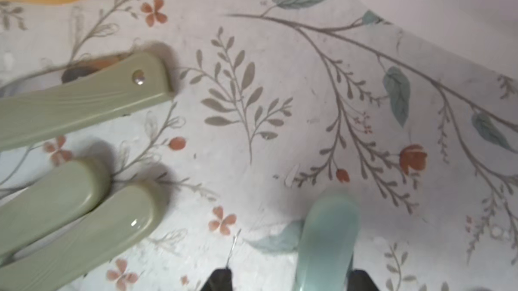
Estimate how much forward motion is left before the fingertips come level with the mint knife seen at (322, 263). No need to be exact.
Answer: 1 in more.
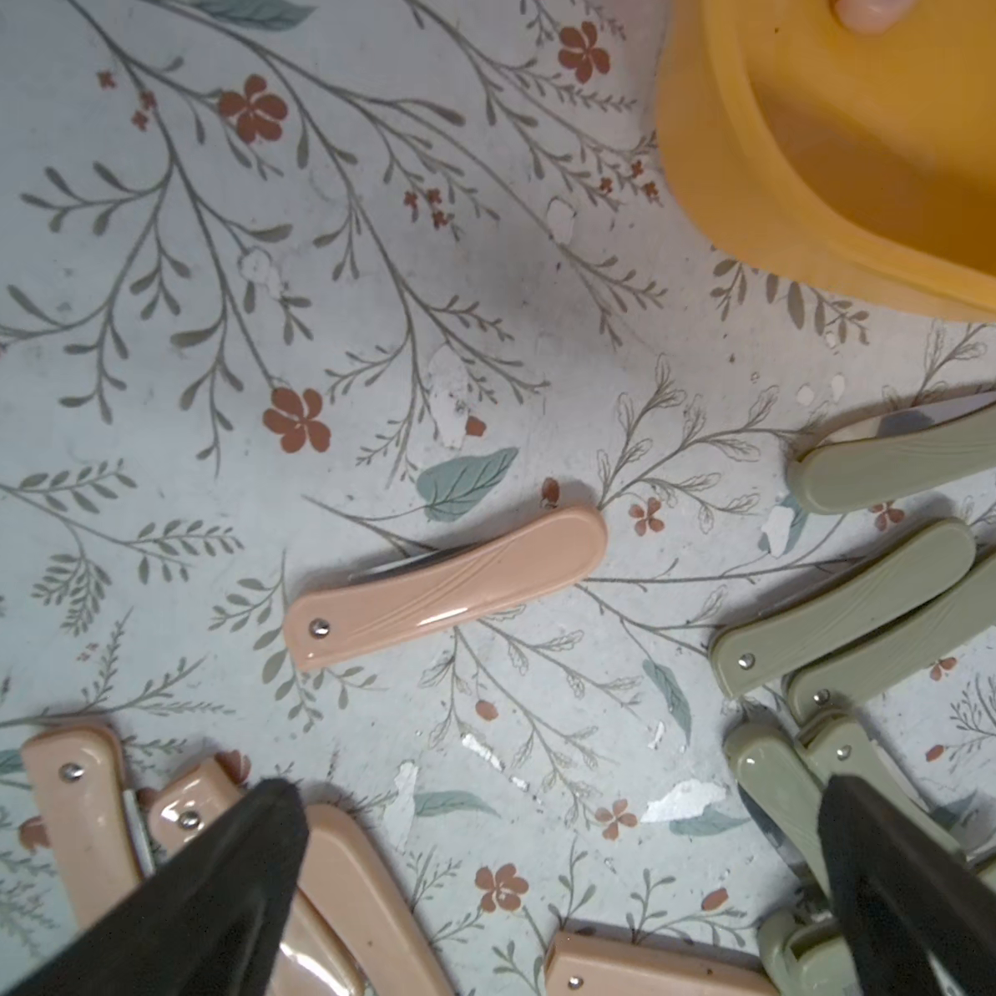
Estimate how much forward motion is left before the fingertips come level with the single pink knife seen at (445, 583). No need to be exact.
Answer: 3 in more.
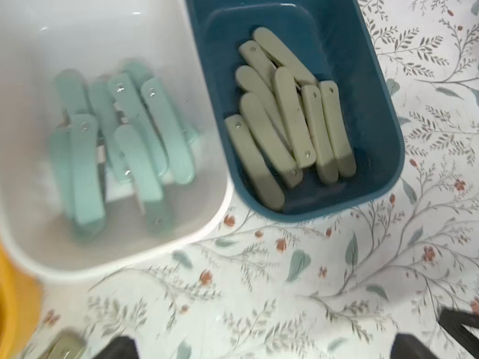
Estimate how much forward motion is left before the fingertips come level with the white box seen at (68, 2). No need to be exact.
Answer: 10 in more.
